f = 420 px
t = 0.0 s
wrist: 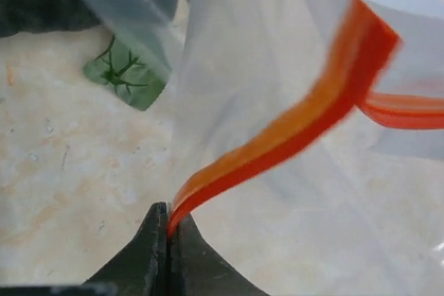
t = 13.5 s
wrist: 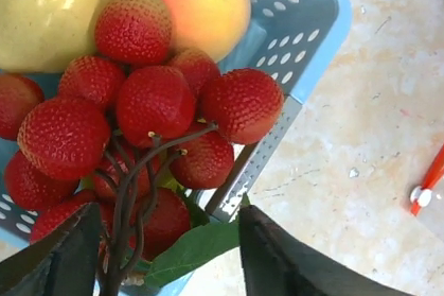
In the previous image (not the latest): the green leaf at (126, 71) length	54 millimeters
